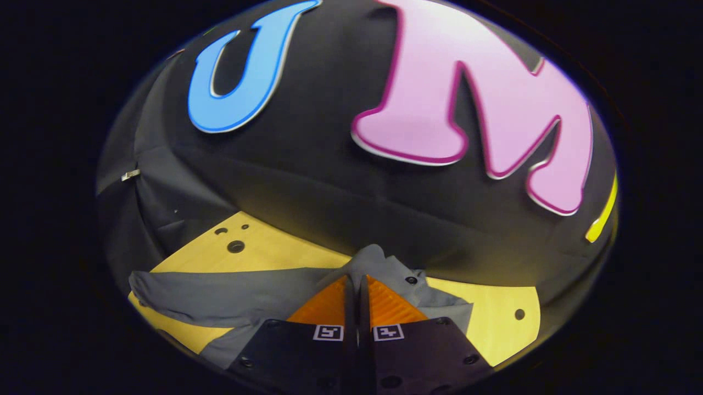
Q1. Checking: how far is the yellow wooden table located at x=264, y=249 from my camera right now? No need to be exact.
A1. around 42cm

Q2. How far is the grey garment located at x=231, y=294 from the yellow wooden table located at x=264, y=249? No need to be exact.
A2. around 18cm

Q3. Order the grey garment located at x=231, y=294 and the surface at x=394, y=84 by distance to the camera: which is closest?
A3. the surface at x=394, y=84

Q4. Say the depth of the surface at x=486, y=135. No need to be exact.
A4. around 12cm

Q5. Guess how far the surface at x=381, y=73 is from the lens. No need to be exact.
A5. around 12cm

